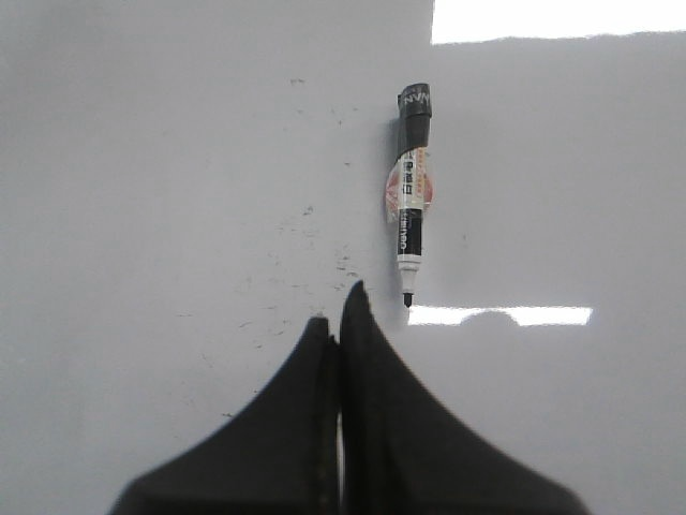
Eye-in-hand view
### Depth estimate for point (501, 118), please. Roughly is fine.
About 36 centimeters.

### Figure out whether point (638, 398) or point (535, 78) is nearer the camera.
Point (638, 398).

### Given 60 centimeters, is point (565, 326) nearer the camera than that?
Yes.

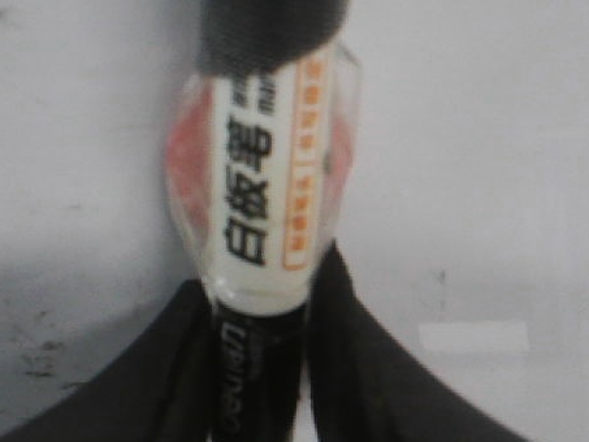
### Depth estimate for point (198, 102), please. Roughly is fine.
About 10 centimeters.

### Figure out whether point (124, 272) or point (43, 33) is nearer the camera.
Point (43, 33).

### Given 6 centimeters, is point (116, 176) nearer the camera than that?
No.

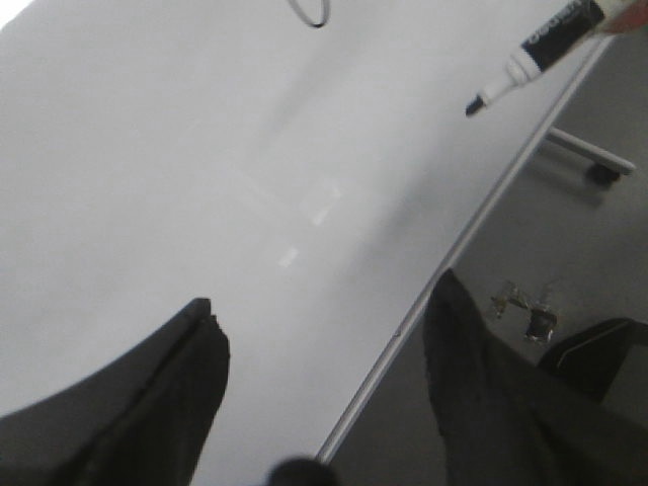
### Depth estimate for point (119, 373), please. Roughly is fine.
About 8 centimeters.

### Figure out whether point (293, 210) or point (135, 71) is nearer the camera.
Point (135, 71).

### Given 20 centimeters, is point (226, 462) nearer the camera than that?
No.

